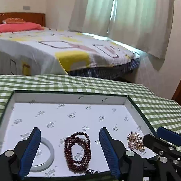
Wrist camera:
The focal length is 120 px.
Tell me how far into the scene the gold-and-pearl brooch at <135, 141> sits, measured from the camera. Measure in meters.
0.24 m

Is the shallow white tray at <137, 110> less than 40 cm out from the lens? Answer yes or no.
yes

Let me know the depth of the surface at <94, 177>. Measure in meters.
0.16 m

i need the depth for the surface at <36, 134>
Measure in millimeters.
96 mm

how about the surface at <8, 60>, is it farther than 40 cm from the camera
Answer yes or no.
yes

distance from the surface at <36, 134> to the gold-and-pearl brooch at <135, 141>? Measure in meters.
0.22 m

